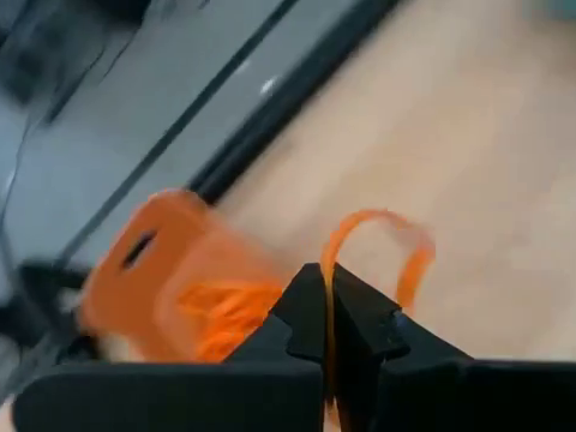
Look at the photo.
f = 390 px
Find out if the orange basket @ (168, 282) is farther than 0.38 metres from the camera
(Y/N) -> N
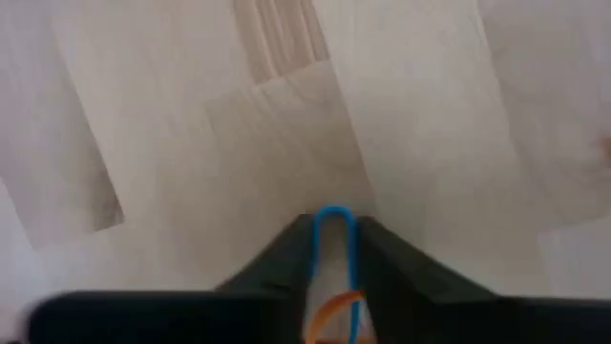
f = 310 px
Find out if the surface at (538, 262) is farther than 0.043 metres from the camera
(Y/N) -> Y
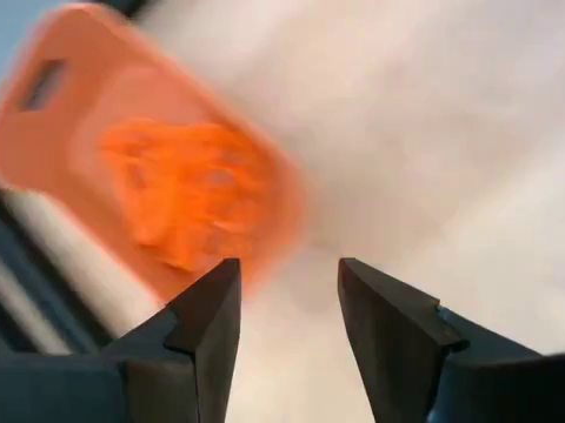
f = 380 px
Find out if the orange basket @ (77, 140) is farther than 0.1 metres from the camera
(Y/N) -> Y
